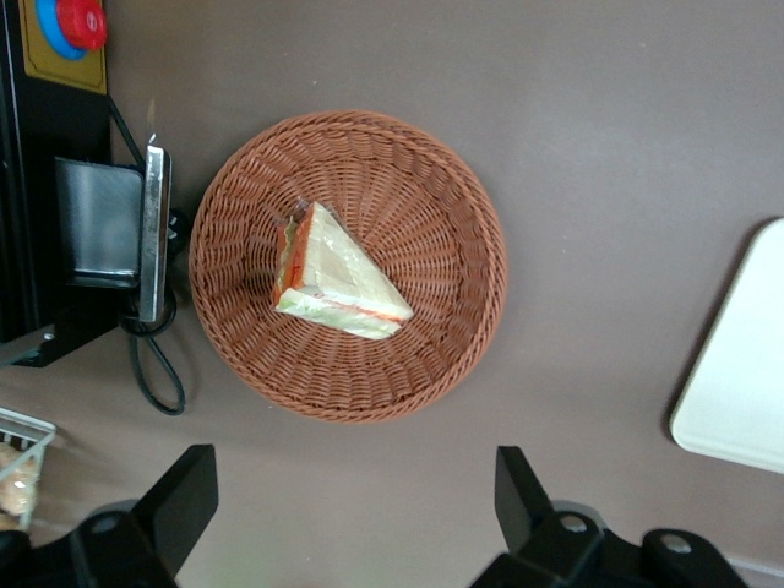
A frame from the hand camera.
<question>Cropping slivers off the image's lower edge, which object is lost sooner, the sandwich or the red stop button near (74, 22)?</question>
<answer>the sandwich</answer>
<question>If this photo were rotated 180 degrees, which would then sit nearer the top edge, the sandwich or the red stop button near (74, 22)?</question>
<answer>the sandwich</answer>
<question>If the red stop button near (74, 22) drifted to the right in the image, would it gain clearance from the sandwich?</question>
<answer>no</answer>
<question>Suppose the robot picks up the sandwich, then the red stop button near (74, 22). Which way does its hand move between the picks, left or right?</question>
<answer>left</answer>
